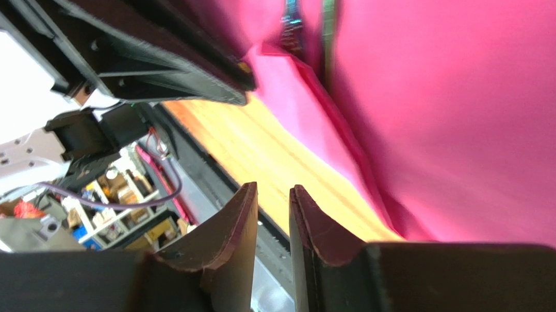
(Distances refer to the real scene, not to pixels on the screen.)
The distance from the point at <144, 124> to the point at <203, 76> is 16 in.
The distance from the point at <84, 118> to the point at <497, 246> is 22 in.
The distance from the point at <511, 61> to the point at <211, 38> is 5 in.
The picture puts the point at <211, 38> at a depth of 7 in.
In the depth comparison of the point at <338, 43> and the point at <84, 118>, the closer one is the point at <338, 43>.
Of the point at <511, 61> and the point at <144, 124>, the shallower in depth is the point at <511, 61>.
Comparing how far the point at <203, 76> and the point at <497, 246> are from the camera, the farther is the point at <203, 76>.
